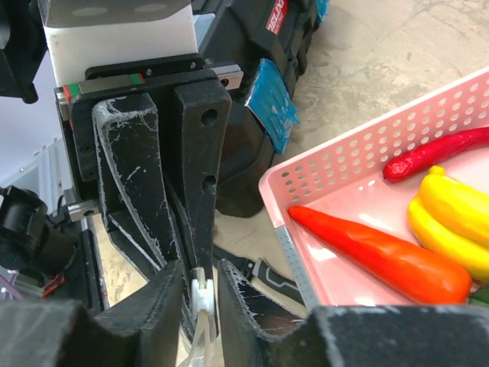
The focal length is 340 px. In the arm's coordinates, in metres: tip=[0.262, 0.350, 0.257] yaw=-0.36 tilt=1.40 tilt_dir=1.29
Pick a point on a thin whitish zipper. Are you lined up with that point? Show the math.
Thin whitish zipper: pixel (202, 294)
Spot straight below the gripper: (302, 358)
Error right in the image ~ -0.006 m
Error up in the image ~ -0.006 m (measured parallel to the ground, though from here the point appears above the landing spot)
Image right, in the arm's axes = (cos(yaw), sin(yaw)) = (cos(-0.36), sin(-0.36)) = (0.936, -0.352)
Image up, in the arm's axes = (-sin(yaw), cos(yaw)) = (0.352, 0.936)
Move = error right * image right + error up * image up = -0.006 * (0.936, -0.352) + (-0.006) * (0.352, 0.936) = (-0.008, -0.004) m
Goal = tip + move = (0.262, 0.350) + (-0.008, -0.004) = (0.254, 0.346) m
Distance to move = sqrt((-0.008)**2 + (-0.004)**2) = 0.009 m
Lined up (within 0.02 m)? 0.009 < 0.02, so yes
